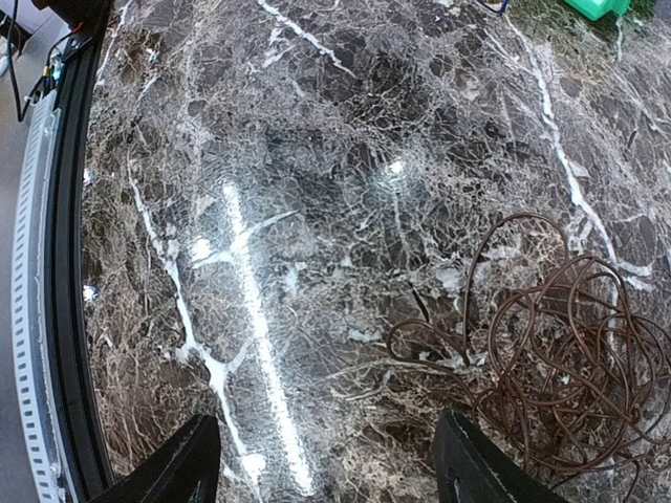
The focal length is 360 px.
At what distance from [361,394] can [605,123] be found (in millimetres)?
206

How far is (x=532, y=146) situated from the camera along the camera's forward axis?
168 mm

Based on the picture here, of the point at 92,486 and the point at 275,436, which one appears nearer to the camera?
the point at 275,436

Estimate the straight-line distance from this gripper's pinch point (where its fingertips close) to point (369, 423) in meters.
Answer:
0.074

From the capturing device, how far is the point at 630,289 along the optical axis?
0.446 feet

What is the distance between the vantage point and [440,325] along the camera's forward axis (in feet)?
0.529

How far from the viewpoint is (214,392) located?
18.3 cm

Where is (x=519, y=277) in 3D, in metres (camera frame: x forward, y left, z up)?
(0.156, -0.093, -0.012)

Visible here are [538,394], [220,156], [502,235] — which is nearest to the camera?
[538,394]

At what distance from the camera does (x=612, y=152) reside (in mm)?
153

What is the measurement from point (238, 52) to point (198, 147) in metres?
0.087

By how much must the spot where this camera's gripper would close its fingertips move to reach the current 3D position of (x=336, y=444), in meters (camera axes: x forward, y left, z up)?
(0.066, -0.005, -0.042)

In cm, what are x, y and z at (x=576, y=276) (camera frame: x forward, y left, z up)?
(14.7, -12.3, -1.2)

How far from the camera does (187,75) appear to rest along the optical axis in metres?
0.257

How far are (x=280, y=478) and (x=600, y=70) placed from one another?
0.310 m

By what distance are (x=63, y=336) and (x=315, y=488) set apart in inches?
8.71

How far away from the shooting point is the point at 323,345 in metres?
0.174

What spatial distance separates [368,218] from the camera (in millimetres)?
184

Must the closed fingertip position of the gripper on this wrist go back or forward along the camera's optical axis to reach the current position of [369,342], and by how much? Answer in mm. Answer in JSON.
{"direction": "forward", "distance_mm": 75}

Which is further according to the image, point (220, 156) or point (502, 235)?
point (220, 156)

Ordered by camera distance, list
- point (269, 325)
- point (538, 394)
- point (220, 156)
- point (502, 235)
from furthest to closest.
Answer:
point (220, 156) > point (269, 325) > point (502, 235) > point (538, 394)

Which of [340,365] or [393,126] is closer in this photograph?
[340,365]

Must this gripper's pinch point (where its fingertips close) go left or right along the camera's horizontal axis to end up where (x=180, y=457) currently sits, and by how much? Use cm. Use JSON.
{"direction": "left", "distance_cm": 3.3}

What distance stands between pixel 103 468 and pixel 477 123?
33.3cm

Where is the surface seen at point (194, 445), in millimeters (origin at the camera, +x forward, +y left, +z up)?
(75, 32, -47)

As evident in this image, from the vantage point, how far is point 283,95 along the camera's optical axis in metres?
0.221

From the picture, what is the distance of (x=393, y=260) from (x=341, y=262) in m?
0.027
